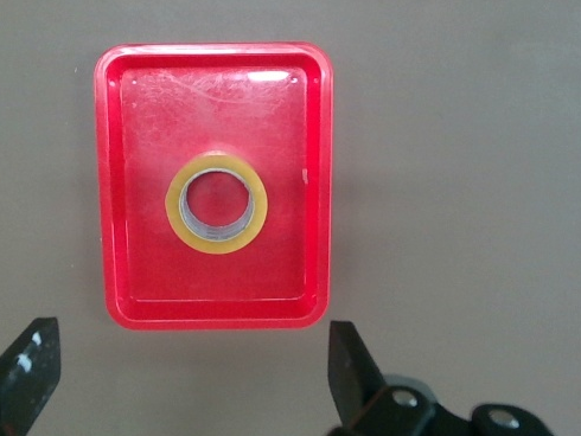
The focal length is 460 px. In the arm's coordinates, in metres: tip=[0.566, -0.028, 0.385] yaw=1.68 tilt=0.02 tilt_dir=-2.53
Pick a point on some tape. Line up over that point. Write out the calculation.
Tape: at (216, 204)
Where the gripper would land: (219, 181)
Offset right in the picture ≈ -0.004 m
Offset up in the picture ≈ -0.027 m
Picture right, in the arm's axes = (cos(yaw), sin(yaw)) = (cos(1.68), sin(1.68)) = (-0.109, 0.994)
Picture up, in the arm's axes = (-sin(yaw), cos(yaw)) = (-0.994, -0.109)
Move = offset right × picture right + offset up × picture up = -0.004 × (-0.109, 0.994) + (-0.027) × (-0.994, -0.109) = (0.027, -0.001) m
Target = tip + move = (0.566, -0.028) + (0.027, -0.001) = (0.593, -0.029) m
Length of the move = √(0.027² + (-0.001)²) = 0.027 m
Lined up already (within 0.02 m)? 0.027 ≥ 0.02, so no
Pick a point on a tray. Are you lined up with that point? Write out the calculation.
Tray: at (218, 293)
Where the gripper would land: (219, 181)
Offset right in the picture ≈ -0.002 m
Offset up in the picture ≈ -0.140 m
Picture right, in the arm's axes = (cos(yaw), sin(yaw)) = (cos(1.68), sin(1.68)) = (-0.109, 0.994)
Picture up, in the arm's axes = (-sin(yaw), cos(yaw)) = (-0.994, -0.109)
Move = offset right × picture right + offset up × picture up = -0.002 × (-0.109, 0.994) + (-0.140) × (-0.994, -0.109) = (0.139, 0.013) m
Target = tip + move = (0.566, -0.028) + (0.139, 0.013) = (0.705, -0.015) m
Length of the move = √(0.139² + 0.013²) = 0.140 m
Lined up (within 0.02 m)? 0.140 ≥ 0.02, so no
